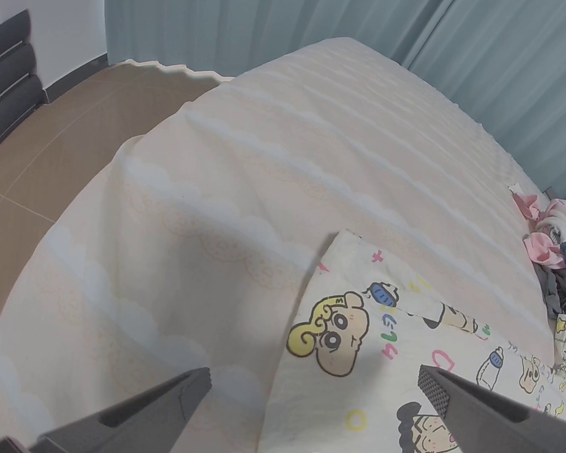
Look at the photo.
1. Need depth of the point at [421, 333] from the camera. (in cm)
About 11.5 cm from the camera.
